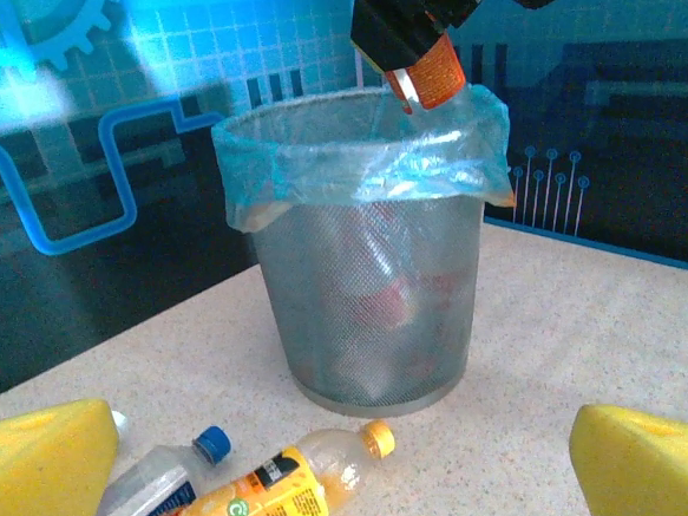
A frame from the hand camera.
Which is the more distant of the spot at (644, 99) and the spot at (83, 390)?
=> spot at (644, 99)
the depth at the spot at (564, 448), in cm? Digits only.
=> 41.5
From where this photo was taken, how far away is the spot at (235, 333), in cm? Digits only.
=> 62.0
Give the depth of the spot at (408, 189) relative to the camera. In cm, please. Digits only.
=> 31.9
How far does the spot at (235, 333) sit from the spot at (83, 390), in cm? Digits only.
=> 19.4
What distance is the spot at (392, 319) from the camera at, in cm? Digits only.
=> 39.7
